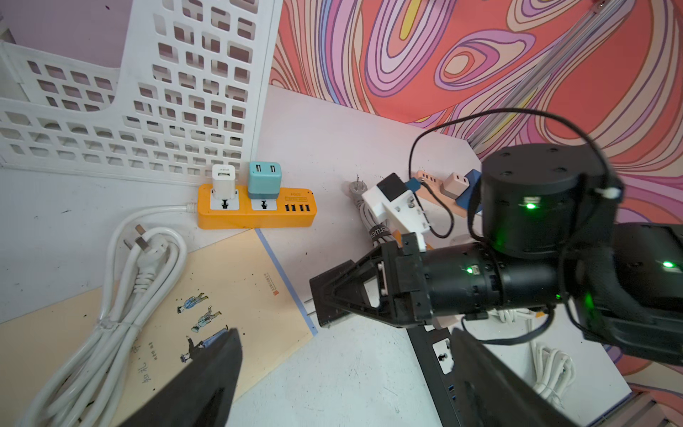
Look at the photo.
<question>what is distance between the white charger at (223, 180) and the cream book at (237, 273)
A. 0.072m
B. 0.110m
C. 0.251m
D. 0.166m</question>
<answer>B.</answer>
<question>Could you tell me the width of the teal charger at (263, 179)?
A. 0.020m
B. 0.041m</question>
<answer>B.</answer>
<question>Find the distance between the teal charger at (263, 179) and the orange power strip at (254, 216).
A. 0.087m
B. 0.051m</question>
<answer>B.</answer>
